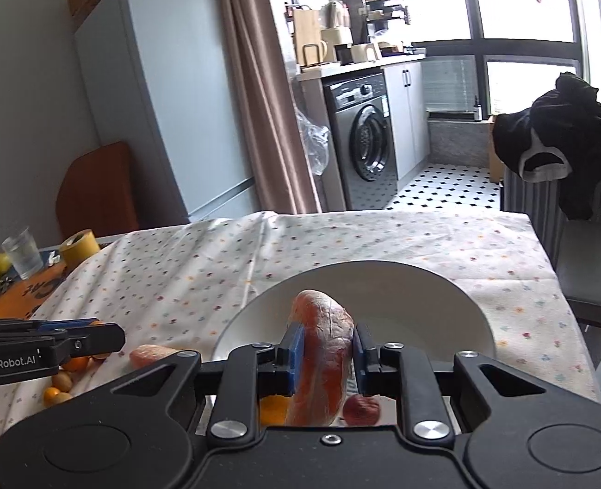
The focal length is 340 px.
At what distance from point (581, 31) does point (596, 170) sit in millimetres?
1711

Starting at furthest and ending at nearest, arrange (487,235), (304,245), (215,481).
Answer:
(304,245), (487,235), (215,481)

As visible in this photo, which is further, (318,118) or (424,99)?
(424,99)

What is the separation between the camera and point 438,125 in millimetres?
2480

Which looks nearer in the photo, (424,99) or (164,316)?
(164,316)

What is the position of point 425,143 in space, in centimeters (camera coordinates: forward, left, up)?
(252.1, -97.5, 80.5)

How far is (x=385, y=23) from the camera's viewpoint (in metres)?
2.312

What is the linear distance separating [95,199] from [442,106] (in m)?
2.524

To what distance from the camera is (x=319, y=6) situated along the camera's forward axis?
2.167 m

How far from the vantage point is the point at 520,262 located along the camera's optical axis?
31.5 centimetres

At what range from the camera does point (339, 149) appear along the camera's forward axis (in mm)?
1675

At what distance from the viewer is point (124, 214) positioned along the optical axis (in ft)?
3.510

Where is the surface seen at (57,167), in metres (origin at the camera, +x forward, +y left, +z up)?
(1.156, 1.025, 0.317)

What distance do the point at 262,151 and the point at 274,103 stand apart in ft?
0.629

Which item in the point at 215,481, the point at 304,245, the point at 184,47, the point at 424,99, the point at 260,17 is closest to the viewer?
the point at 215,481

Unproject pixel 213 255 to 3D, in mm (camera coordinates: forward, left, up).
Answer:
(477, 124, -16)

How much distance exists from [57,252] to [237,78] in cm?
85.0

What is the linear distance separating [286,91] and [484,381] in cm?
133.6

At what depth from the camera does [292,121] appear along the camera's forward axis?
1.304 m

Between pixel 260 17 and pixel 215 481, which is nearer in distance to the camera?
pixel 215 481

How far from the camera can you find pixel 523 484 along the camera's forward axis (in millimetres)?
35

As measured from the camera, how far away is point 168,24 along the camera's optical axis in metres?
0.893

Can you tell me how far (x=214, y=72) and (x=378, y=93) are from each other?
3.709 ft
